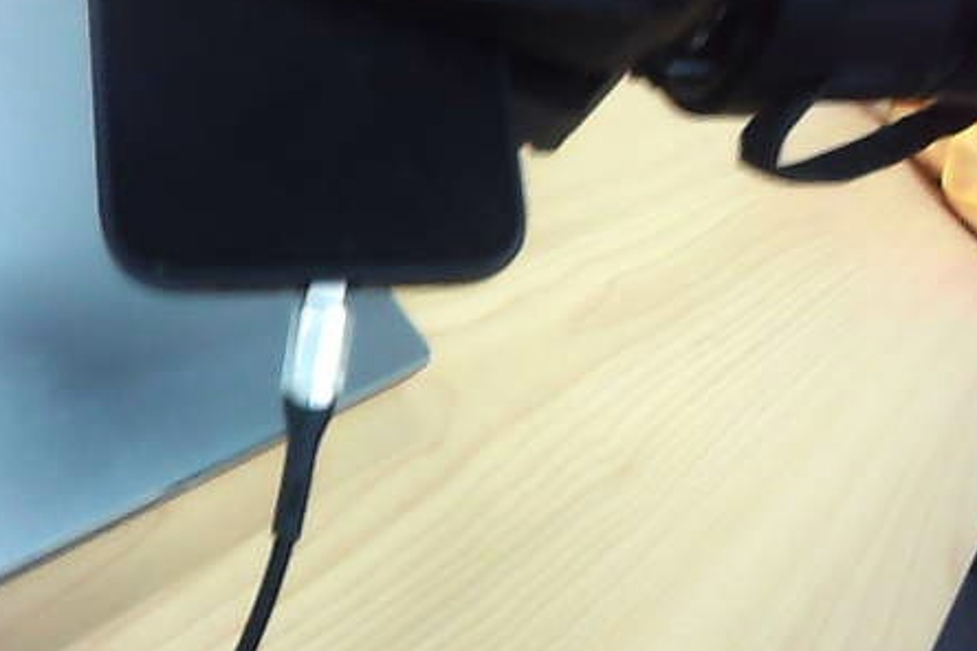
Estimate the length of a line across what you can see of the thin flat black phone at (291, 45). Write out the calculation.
True size ≈ 6.9 cm
Edge pixels: (94, 53), (459, 39)
Size in pixels = √((459 - 94)² + (53 - 39)²) = 365 px
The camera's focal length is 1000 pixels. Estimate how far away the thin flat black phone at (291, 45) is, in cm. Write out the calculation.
Distance from the camera = focal length · true size / size in pixels = 1000 · 6.9 / 365 = 18.9 cm
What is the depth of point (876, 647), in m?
0.395
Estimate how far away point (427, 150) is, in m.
0.190
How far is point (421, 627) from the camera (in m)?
0.276
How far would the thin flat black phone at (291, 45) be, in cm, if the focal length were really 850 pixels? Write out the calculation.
Distance from the camera = focal length · true size / size in pixels = 850 · 6.9 / 365 = 16.1 cm
